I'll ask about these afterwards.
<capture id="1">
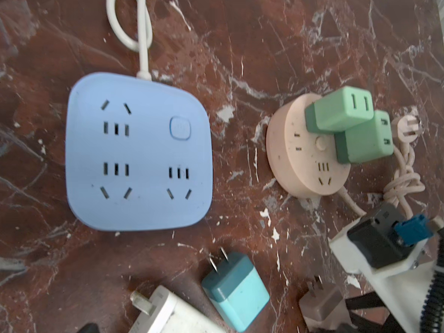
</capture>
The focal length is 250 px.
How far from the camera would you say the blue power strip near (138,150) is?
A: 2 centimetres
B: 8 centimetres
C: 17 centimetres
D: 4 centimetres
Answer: C: 17 centimetres
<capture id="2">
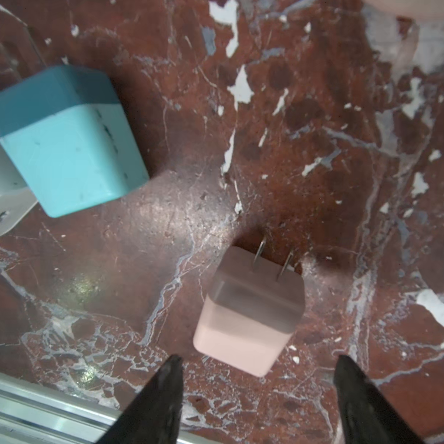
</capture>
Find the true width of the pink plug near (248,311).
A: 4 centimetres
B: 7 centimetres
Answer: A: 4 centimetres
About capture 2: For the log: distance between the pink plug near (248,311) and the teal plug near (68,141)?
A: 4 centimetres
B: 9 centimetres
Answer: B: 9 centimetres
